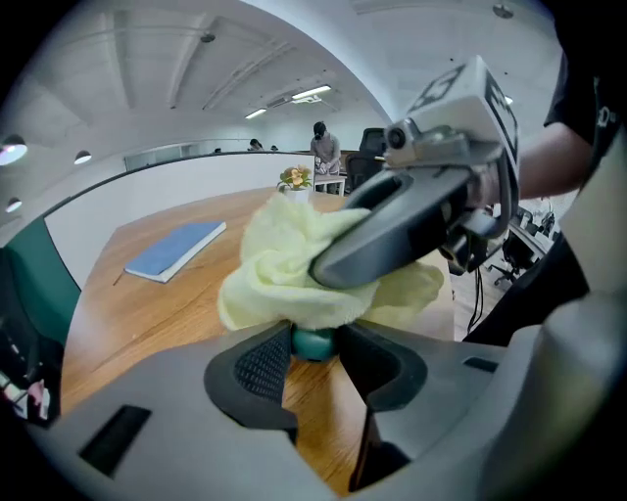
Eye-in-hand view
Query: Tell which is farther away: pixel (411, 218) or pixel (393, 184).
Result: Pixel (393, 184).
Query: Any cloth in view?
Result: Yes.
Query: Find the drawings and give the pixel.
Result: This photo doesn't show any drawings.
